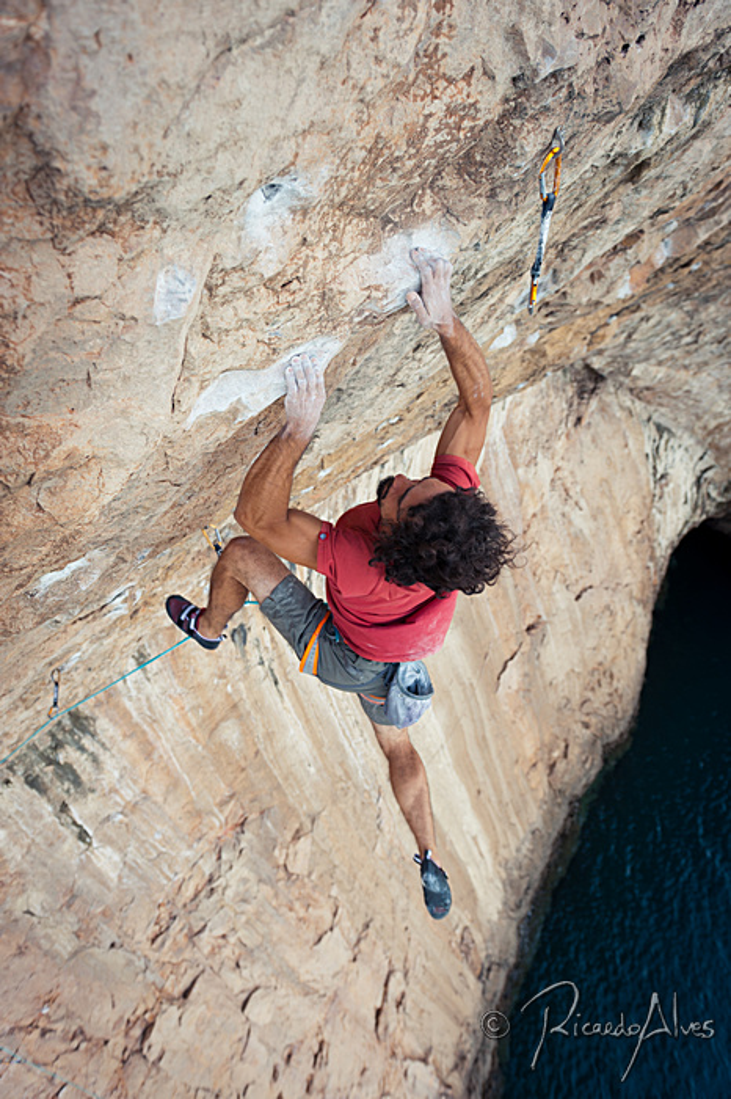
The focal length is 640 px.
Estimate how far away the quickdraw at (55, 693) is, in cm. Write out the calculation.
Opposite edges: (56, 668), (53, 717)
True size ~ 18.2 cm
Apparent size = sqrt((56 - 53)**2 + (717 - 668)**2) = 49 px
Distance from the camera = focal length * true size / apparent size = 640 * 18.2 / 49 = 237.7 cm
